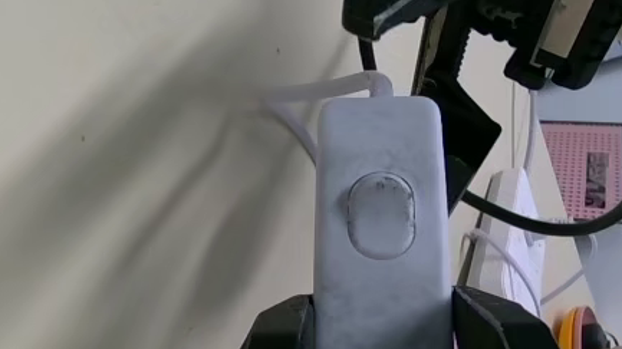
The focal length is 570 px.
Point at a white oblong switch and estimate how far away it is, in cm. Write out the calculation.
Position in the image: (379, 244)
Edge pixels: (380, 173), (380, 259)
Apparent size = 259 − 173 = 86 px
Actual size ≈ 1.5 cm
Distance = focal length × actual size ÷ apparent size = 570 × 1.5 ÷ 86 = 9.9 cm
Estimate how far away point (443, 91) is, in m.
0.183
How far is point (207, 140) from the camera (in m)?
0.205
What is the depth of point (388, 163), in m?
0.102
